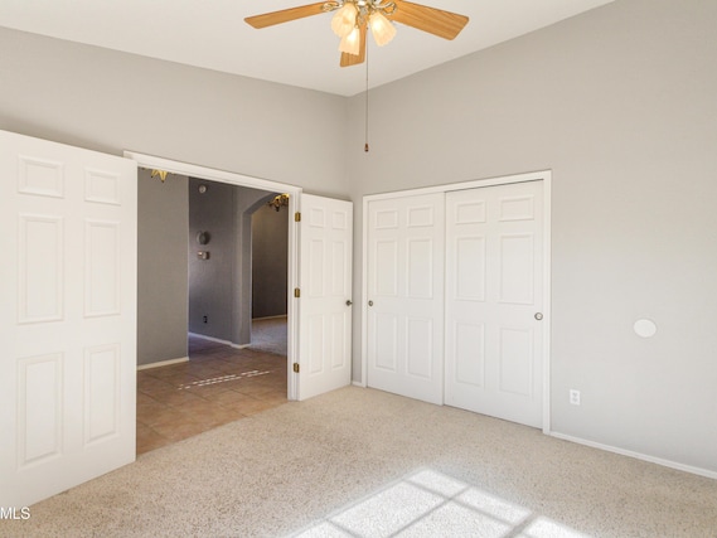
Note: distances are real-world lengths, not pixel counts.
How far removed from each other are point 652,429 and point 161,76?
14.8 ft

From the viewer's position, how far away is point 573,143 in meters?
3.33

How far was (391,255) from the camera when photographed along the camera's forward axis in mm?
4483

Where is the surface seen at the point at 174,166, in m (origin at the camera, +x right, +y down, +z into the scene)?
(-1.48, -0.82, 3.19)

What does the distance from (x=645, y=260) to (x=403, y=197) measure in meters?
2.19

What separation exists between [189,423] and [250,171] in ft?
7.75

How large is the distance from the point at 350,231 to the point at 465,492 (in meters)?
2.93

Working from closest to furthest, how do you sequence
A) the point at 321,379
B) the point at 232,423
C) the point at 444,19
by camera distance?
the point at 444,19 → the point at 232,423 → the point at 321,379

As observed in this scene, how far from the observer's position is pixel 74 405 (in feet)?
8.10

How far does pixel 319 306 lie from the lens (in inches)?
171

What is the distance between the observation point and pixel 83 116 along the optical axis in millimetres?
2658

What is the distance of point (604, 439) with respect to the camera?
126 inches

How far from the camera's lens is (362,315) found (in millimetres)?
4677

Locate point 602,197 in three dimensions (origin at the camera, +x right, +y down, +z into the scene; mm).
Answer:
(1879, -554, 3203)

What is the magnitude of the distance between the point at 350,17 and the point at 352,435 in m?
2.95

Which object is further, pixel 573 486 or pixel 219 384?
pixel 219 384

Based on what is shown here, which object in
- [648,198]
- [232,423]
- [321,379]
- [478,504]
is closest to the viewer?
[478,504]

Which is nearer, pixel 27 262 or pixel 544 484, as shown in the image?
pixel 27 262

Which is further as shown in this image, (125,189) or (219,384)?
(219,384)

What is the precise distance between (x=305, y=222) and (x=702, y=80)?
3.27m

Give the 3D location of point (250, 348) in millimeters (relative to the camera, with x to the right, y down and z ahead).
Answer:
(-1861, 1356, 6861)

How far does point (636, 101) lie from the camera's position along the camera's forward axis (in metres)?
3.05

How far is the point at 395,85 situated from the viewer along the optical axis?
4402 millimetres
